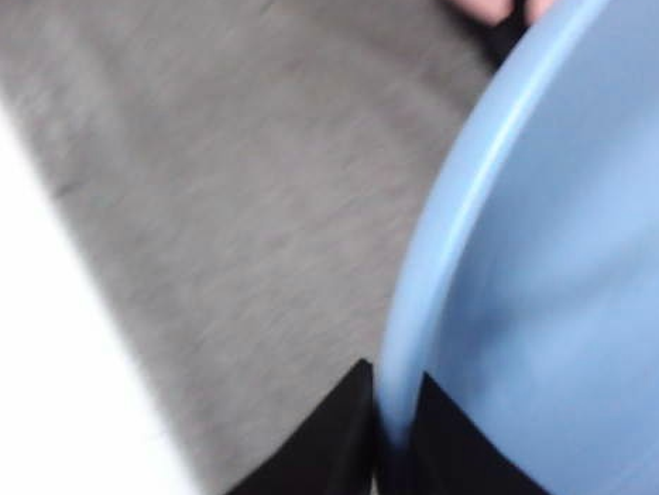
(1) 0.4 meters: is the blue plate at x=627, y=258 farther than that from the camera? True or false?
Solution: False.
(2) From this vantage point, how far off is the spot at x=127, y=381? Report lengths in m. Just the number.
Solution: 0.296
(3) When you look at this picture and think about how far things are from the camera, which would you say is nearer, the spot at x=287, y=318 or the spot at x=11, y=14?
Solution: spot at x=287, y=318
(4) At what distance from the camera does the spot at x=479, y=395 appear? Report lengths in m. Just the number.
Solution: 0.148
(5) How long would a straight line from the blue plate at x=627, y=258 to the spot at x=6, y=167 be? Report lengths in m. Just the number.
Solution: 0.291
